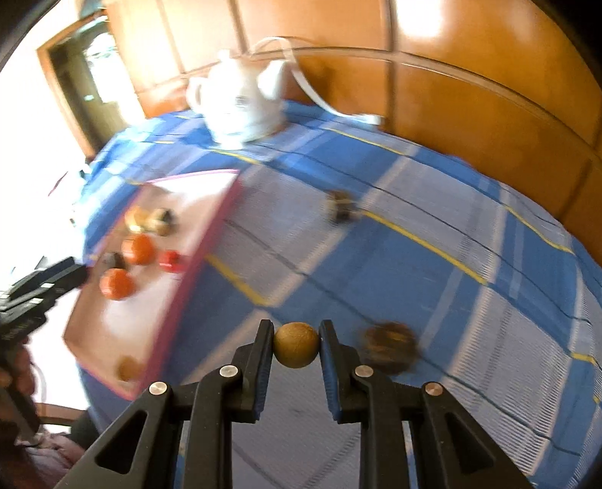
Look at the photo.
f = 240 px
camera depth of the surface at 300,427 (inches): 5.5
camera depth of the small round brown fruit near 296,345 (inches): 4.0
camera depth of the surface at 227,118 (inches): 14.2
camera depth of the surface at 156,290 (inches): 9.0
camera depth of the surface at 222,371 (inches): 2.9
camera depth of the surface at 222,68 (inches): 12.6
